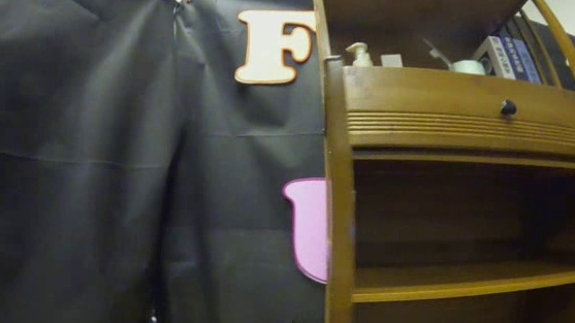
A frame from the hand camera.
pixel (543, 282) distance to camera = 15 inches
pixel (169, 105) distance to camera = 30 inches
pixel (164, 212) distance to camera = 29 inches
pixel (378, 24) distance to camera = 35 inches
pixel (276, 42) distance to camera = 38 inches
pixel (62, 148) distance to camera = 18 inches
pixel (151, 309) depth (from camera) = 24 inches
